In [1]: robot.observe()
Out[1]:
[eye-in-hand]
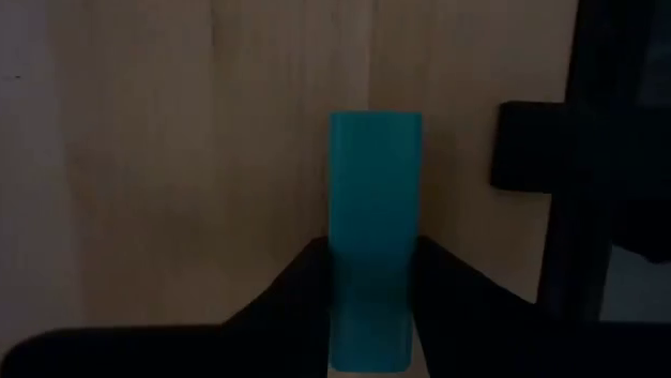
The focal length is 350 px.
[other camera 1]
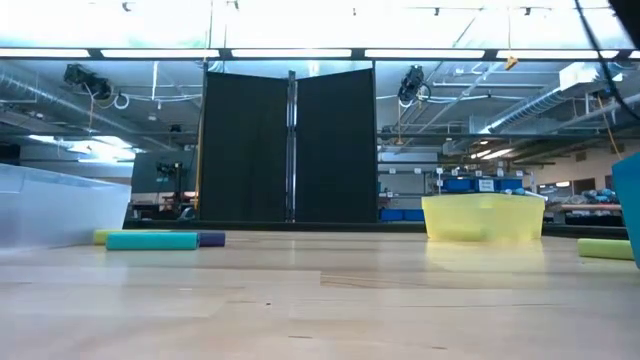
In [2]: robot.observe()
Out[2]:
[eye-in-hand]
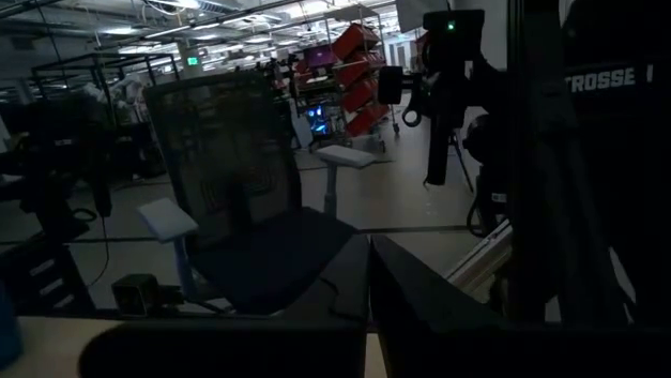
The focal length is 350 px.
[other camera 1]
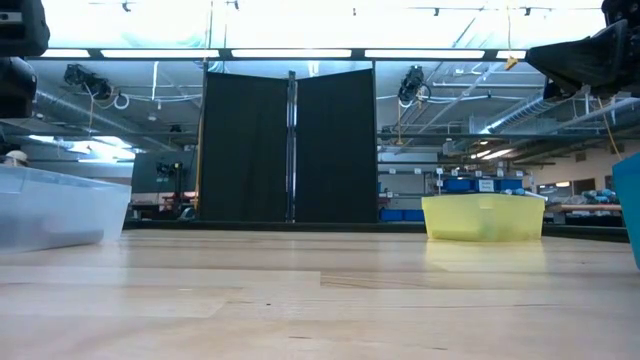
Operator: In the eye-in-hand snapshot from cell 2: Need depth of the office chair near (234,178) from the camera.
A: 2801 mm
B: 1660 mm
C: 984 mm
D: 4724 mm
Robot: C
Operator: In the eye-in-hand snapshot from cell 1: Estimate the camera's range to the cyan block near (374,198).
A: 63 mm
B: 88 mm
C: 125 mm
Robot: B
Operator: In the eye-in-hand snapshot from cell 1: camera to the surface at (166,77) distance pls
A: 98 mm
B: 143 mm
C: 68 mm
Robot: A
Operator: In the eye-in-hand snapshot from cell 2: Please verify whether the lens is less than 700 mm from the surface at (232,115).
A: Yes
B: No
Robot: B
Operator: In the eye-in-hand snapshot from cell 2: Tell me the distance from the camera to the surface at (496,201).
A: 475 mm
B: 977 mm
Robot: A
